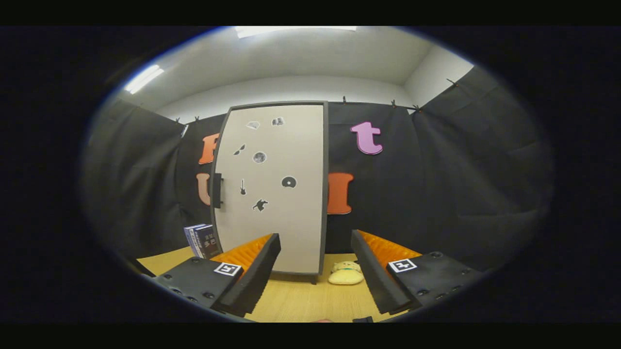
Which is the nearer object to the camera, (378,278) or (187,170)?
(378,278)

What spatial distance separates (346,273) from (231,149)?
2.508 feet

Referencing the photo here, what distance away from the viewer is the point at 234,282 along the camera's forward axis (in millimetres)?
67

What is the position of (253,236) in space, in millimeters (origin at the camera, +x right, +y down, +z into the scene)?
(-212, 224, 500)

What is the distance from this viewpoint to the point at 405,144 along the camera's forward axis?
40.80 inches

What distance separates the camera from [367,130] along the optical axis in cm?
106.7

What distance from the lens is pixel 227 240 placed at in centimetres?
50.0

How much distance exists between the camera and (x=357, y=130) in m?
1.068

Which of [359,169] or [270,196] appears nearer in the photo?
[270,196]

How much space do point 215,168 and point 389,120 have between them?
1.216m

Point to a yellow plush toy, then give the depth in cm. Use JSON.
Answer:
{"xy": [345, 274], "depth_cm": 59.1}

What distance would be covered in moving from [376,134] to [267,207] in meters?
0.962

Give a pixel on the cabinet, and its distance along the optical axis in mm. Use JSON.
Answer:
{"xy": [271, 189], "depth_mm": 509}

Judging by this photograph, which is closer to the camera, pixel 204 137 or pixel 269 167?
pixel 269 167

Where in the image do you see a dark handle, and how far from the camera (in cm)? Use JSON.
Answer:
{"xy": [217, 190], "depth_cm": 48.8}

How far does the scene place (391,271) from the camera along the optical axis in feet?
0.255

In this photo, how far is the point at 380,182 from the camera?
102.0cm

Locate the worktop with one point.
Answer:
(301, 300)

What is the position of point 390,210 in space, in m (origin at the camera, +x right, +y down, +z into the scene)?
(0.525, 0.231, 0.991)

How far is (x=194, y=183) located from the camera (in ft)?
3.872

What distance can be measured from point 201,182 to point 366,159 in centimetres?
139.7
